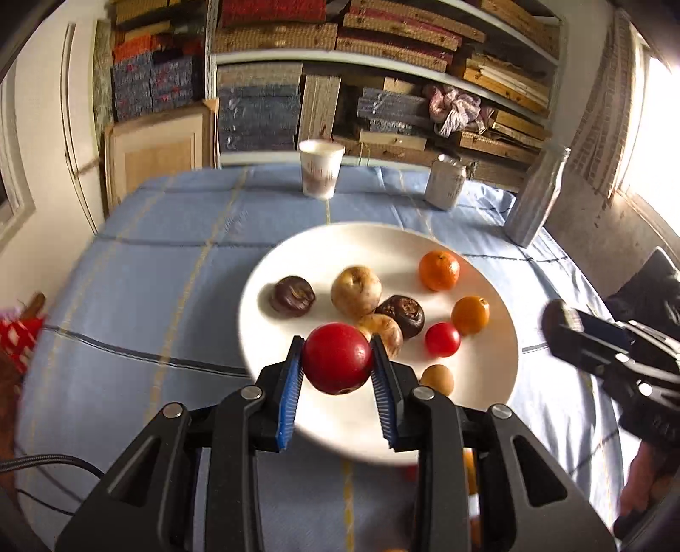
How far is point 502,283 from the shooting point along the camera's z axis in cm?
31.4

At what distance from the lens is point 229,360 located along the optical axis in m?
0.202

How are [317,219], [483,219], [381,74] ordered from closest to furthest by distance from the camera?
1. [317,219]
2. [483,219]
3. [381,74]

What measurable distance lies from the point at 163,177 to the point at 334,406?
541 mm

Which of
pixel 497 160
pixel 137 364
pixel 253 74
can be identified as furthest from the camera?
pixel 497 160

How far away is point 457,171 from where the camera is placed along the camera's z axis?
386mm

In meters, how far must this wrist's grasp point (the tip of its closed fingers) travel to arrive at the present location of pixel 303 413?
0.061

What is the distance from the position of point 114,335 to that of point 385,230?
0.327m

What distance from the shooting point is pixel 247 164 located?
1.154 m

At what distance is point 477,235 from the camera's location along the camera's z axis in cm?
39.6

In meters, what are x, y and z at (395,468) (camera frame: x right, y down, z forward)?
(0.044, 0.138, 0.152)

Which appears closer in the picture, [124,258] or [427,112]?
[124,258]

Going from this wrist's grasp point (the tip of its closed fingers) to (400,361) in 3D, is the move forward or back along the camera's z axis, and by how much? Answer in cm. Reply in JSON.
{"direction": "forward", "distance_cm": 8.0}

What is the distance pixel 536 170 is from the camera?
32.0 cm

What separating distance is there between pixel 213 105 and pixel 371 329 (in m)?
1.181

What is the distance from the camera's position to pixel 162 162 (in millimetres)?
924

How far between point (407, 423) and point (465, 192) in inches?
22.54

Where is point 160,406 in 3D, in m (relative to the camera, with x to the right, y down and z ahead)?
(-0.144, 0.103, 0.159)

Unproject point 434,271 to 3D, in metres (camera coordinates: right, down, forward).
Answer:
(0.102, -0.009, 0.258)

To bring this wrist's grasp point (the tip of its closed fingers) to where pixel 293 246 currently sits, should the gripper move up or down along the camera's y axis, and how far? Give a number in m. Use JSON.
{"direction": "up", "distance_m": 0.069}

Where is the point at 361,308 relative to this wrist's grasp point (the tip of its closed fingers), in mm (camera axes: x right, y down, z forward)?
(21, -11, 88)

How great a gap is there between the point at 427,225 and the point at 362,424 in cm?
32.4

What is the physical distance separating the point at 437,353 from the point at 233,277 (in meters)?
0.218

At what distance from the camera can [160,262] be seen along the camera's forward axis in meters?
0.272

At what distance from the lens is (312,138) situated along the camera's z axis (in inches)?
44.67

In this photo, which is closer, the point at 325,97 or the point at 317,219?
the point at 317,219

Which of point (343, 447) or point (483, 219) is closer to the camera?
point (343, 447)
